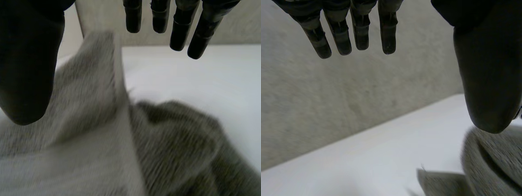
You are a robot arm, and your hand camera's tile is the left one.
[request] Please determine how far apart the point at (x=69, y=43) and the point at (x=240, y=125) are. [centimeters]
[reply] 80.5 centimeters.
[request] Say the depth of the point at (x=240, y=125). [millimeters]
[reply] 261 millimeters.
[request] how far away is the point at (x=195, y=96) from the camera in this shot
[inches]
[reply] 13.2 inches.
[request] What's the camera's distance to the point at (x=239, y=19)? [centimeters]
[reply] 54.5 centimeters.
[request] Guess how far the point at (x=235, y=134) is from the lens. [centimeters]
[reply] 25.1 centimeters.
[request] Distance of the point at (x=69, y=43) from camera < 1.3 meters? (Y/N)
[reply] Y.
